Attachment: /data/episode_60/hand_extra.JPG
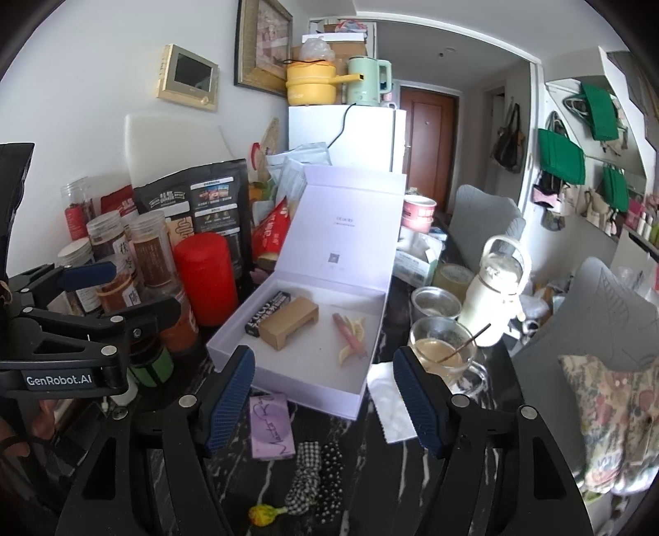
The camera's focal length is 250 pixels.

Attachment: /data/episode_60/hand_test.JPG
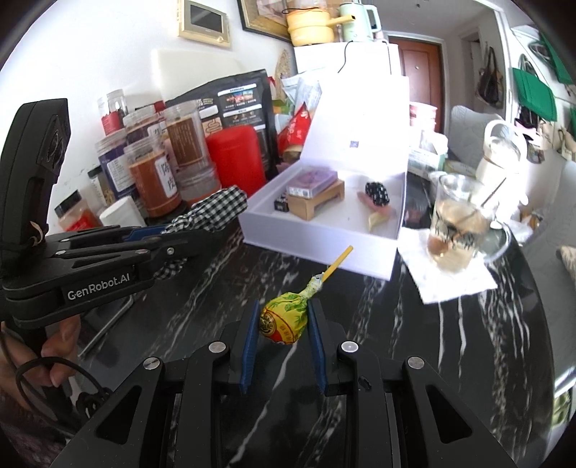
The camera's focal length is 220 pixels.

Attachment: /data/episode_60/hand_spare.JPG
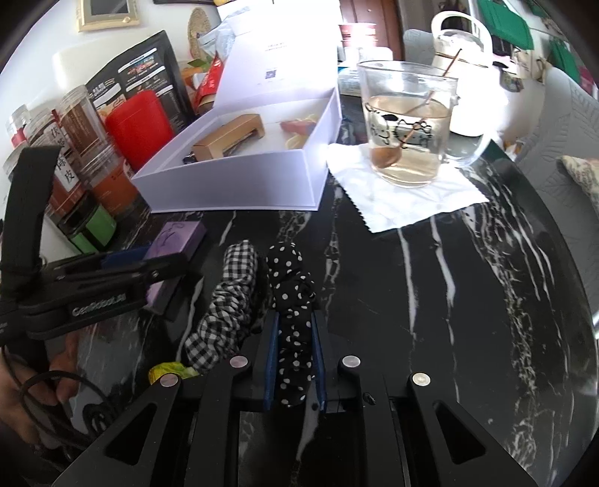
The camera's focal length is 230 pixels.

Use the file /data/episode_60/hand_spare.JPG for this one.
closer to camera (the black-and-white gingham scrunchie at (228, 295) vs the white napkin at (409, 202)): The black-and-white gingham scrunchie.
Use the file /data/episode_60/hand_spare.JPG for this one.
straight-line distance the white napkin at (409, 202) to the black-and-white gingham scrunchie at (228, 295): 0.161 meters.
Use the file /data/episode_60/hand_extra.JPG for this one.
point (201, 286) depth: 0.386 meters.
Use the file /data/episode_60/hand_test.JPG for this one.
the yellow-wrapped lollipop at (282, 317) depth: 0.107 meters.
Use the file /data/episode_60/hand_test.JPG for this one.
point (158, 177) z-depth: 0.267 meters.
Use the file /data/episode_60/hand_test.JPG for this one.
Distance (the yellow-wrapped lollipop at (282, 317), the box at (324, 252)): 0.181 meters.
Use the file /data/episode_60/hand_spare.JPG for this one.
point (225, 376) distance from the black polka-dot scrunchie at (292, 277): 0.073 meters.
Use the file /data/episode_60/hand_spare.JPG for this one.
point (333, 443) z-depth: 0.091 meters.
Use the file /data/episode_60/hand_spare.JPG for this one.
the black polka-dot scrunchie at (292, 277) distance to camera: 0.132 meters.
